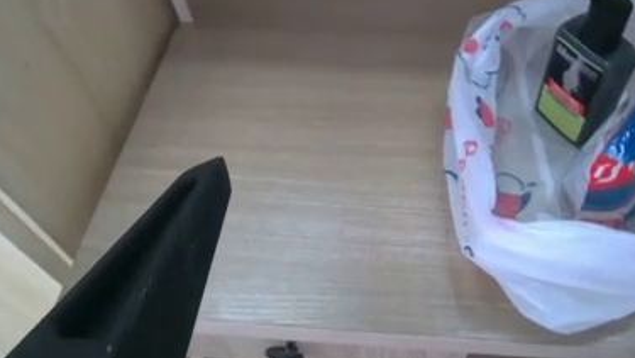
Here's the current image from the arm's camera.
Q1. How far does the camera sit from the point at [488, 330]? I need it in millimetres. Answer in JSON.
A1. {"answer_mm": 395}

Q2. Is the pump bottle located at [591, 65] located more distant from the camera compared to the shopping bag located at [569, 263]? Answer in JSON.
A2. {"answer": true}

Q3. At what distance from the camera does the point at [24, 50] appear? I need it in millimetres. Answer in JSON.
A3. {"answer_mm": 442}

